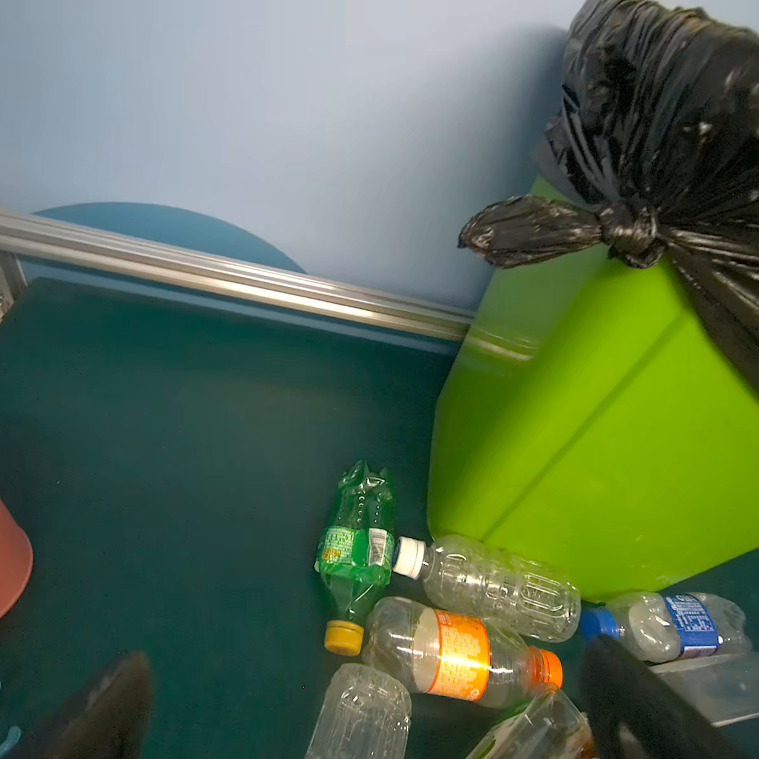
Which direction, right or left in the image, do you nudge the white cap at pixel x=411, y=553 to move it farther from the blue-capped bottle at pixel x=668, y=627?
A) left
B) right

A)

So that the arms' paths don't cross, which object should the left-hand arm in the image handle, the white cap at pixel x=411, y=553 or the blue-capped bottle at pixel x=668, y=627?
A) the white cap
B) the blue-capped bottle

A)

